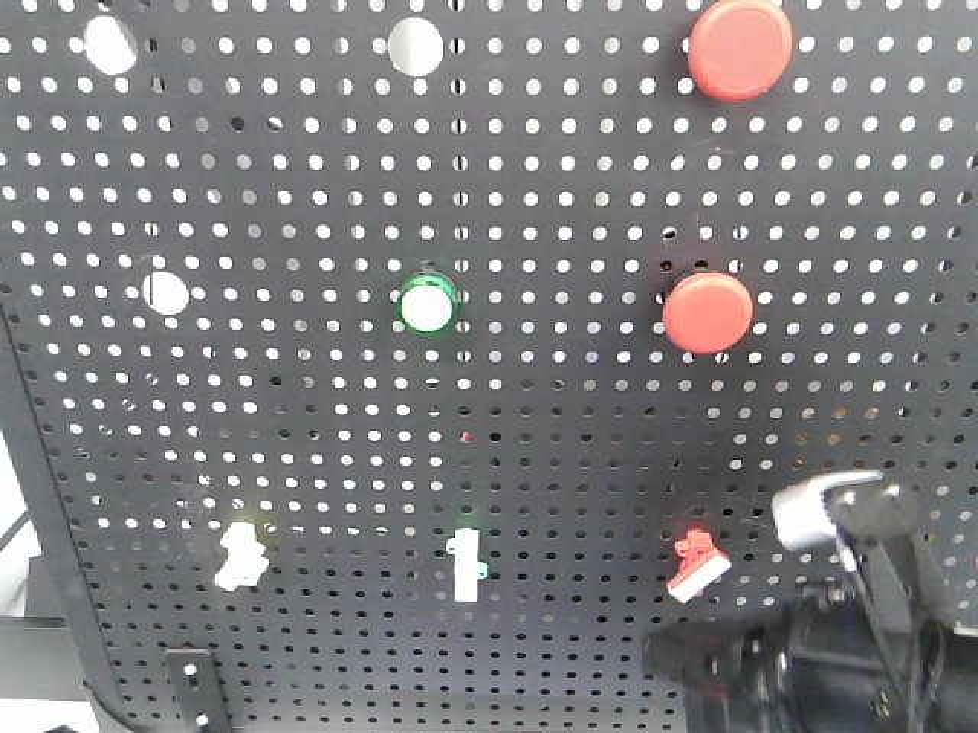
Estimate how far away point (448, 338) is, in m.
0.369
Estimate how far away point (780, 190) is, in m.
0.334
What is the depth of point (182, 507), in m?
0.426
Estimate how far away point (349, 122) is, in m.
0.323
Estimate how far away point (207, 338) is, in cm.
37.2
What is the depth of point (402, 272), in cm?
35.3
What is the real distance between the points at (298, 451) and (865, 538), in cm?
27.3
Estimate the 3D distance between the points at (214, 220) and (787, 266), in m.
0.266
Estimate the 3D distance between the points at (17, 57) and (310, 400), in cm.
19.5
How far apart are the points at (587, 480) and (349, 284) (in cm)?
16.1
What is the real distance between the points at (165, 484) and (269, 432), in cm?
7.4
